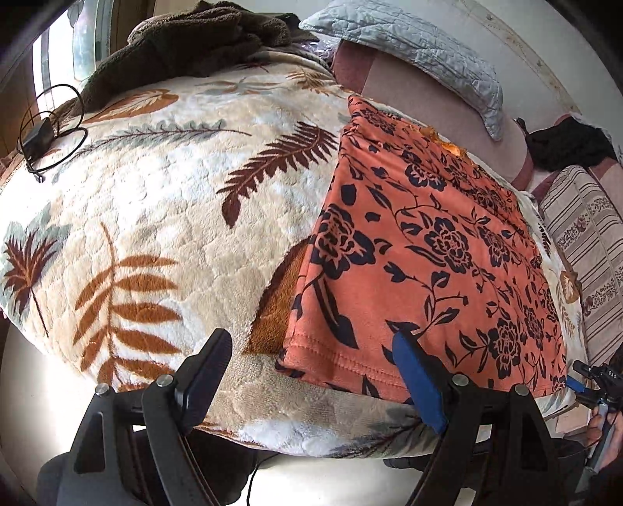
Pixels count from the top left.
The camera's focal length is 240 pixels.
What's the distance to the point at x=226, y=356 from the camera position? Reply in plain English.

Estimated at 9.8 cm.

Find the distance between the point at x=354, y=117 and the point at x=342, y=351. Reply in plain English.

Roughly 33.7 cm.

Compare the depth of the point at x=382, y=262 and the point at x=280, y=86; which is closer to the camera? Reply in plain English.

The point at x=382, y=262, it seems.

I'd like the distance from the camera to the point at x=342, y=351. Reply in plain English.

It's about 14.1 cm away.

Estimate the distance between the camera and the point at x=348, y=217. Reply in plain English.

That's 20.2 cm.

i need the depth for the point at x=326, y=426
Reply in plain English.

Looks like 13.3 cm.

